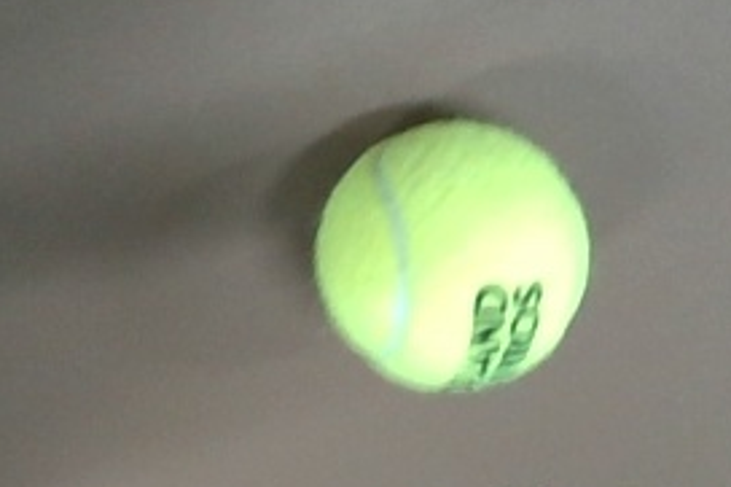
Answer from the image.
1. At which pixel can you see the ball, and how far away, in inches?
(452, 254), 9.6 inches
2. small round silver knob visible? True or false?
False
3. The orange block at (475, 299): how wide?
I'd need a view that shows the orange block, and this one doesn't.
